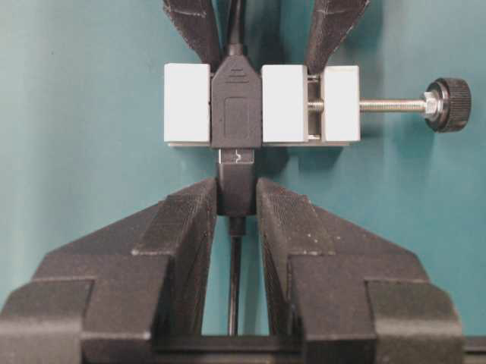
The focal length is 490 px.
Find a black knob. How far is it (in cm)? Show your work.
Location: (452, 91)
Opposite edges: (449, 78), (449, 131)
Apparent size = 131 - 78 = 53 px
Real size ~ 1.7 cm
Depth = focal length * real size / apparent size = 490 * 1.7 / 53 = 15.7 cm
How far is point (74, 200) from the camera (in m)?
0.17
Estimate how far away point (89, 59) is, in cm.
16.9
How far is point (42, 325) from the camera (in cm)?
6.7
